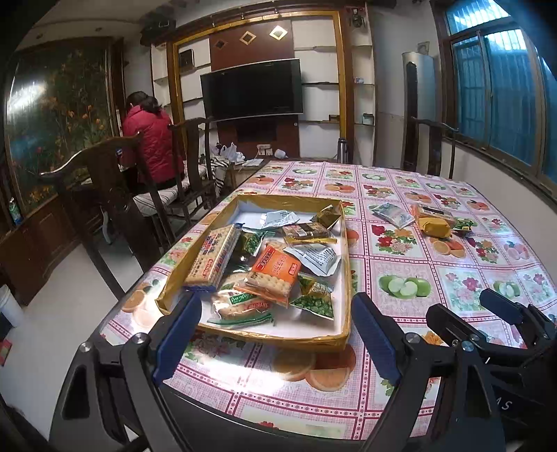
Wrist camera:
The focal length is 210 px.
quick q: the white-blue packet at pixel (391, 214) under 2 feet from the cam? Return a boolean.
Answer: true
Relative to the camera, is the TV at pixel (252, 90) nearer than the red jacket at pixel (149, 146)? Return a boolean.
Answer: false
Is it the case that point (98, 234) is closer to the camera than point (98, 159)? Return a boolean.
Answer: false
Which is nearer in depth, the long cracker pack at pixel (212, 257) or the yellow packet at pixel (433, 226)?
Answer: the long cracker pack
Guess how far point (379, 157) is from the lens. A rough figure will do.
Answer: 7 feet
Which sits closer to the camera, point (401, 121) or the orange cracker pack at pixel (273, 269), in this frame?
Answer: the orange cracker pack at pixel (273, 269)
Checking: how far is the TV at pixel (252, 90) from the long cracker pack at pixel (212, 257)? A rough figure will do.
Answer: 8 feet
Find the depth of point (341, 121). A rough figure will do.
Answer: 7 feet
